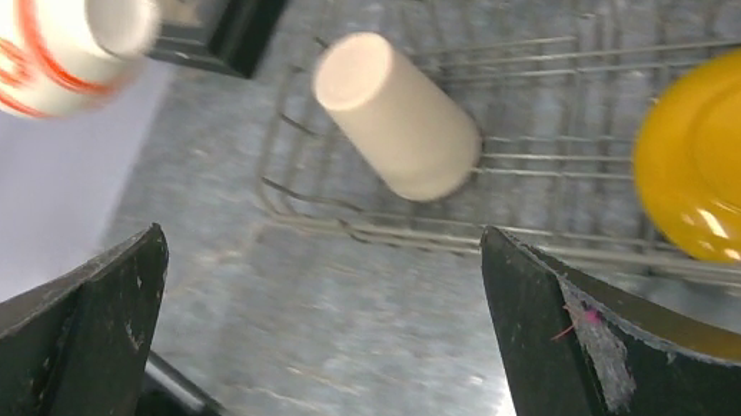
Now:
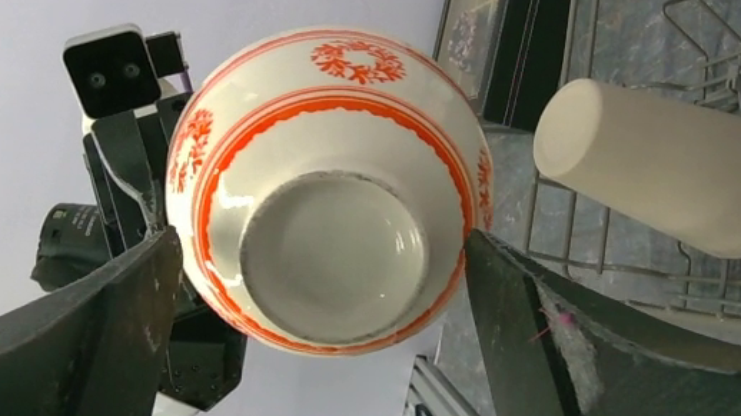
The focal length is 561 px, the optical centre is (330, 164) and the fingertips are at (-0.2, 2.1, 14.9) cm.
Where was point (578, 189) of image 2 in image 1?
[345, 126]
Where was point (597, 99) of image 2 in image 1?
[387, 52]
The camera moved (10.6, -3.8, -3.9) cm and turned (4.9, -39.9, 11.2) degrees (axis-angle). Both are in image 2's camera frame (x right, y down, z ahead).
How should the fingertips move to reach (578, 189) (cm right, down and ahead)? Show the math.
Same point in image 1: (345, 126)
Lens distortion: small
Corrected for the turn = (345, 126) rotated by (-4.9, 39.9, -11.2) degrees = (815, 120)
Disparity in x = 815 - 578 = 237 px
Pixels from centre = 815 - 330 = 485 px
Depth = (focal length * move right - pixels from centre * move ahead) / disparity = (561 * 10.6 - 485 * (-3.9)) / 237 = (5946.6 - (-1891.5)) / 237 = 7838.1 / 237 = 33.1 cm
Right of the camera = (x - centre x) * depth / focal length = (578 - 330) * 33.1 / 561 = 14.6 cm
Down from the camera = (y - centre y) * depth / focal length = (189 - 164) * 33.1 / 561 = 1.5 cm
From the fingertips = (right, down, depth) - fingertips = (14.6, 1.5, 33.1) - (-0.2, 2.1, 14.9) = (14.8, -0.6, 18.2) cm
Between the fingers? no
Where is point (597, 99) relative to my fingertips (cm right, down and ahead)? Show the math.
Same point in image 1: (387, 52)
Lens distortion: small
Corrected for the turn = (387, 52) rotated by (-4.9, 39.9, -11.2) degrees = (861, 8)
Disparity in x = 861 - 597 = 264 px
Pixels from centre = 861 - 330 = 531 px
Depth = (focal length * move right - pixels from centre * move ahead) / disparity = (561 * 10.6 - 531 * (-3.9)) / 264 = (5946.6 - (-2070.9)) / 264 = 8017.5 / 264 = 30.4 cm
Right of the camera = (x - centre x) * depth / focal length = (597 - 330) * 30.4 / 561 = 14.5 cm
Down from the camera = (y - centre y) * depth / focal length = (99 - 164) * 30.4 / 561 = -3.5 cm
From the fingertips = (right, down, depth) - fingertips = (14.5, -3.5, 30.4) - (-0.2, 2.1, 14.9) = (14.7, -5.6, 15.5) cm
Between the fingers? no
